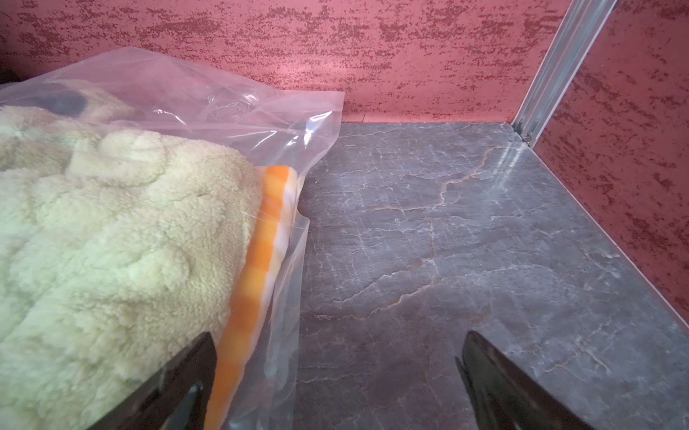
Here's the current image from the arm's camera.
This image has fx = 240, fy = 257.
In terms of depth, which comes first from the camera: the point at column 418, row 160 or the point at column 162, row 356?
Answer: The point at column 162, row 356
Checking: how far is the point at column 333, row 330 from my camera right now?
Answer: ~0.184 m
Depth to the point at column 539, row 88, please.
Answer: ~0.374 m
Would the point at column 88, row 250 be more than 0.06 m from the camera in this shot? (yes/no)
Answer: Yes
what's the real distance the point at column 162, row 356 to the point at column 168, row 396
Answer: ~0.044 m
